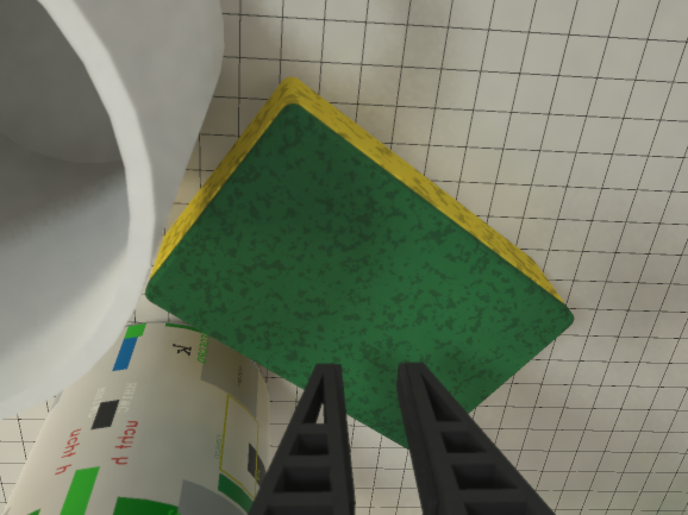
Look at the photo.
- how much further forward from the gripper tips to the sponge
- 2.8 cm
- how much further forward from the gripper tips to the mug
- 5.6 cm
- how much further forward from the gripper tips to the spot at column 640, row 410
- 6.4 cm
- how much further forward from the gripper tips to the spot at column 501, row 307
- 2.9 cm
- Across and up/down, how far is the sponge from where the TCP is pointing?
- Left 0.3 cm; up 1.4 cm
